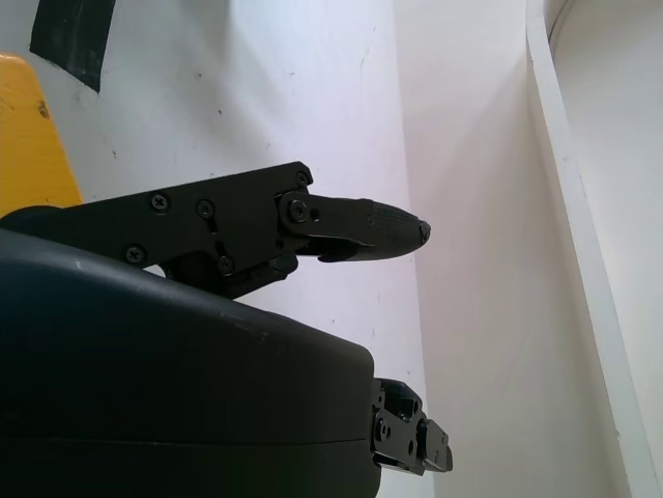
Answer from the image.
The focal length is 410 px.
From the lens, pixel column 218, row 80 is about 273 mm away.
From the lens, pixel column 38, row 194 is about 111 mm away.
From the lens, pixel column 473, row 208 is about 817 mm away.
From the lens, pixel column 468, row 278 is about 789 mm away.
